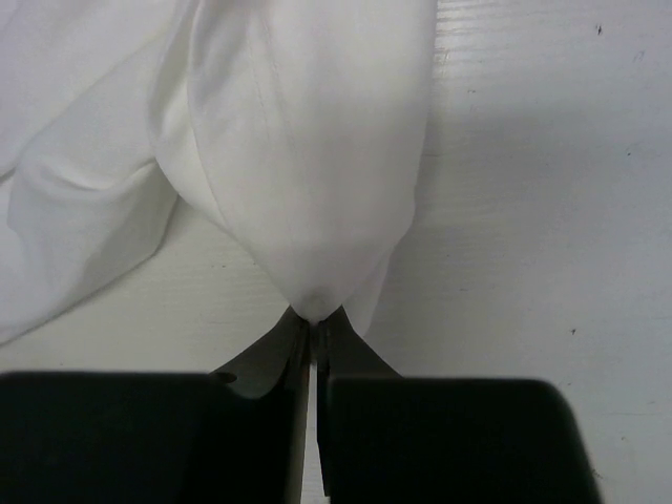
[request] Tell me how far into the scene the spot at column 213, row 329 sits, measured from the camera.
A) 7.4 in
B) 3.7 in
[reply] A
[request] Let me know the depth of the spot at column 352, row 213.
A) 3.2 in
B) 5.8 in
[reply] B
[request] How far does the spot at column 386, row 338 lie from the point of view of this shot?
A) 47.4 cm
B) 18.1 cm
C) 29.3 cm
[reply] B
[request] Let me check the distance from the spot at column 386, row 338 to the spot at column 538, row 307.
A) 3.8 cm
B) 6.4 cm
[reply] B
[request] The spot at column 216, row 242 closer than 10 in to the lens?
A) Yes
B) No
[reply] A
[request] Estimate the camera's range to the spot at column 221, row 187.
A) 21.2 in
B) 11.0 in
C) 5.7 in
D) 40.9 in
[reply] C
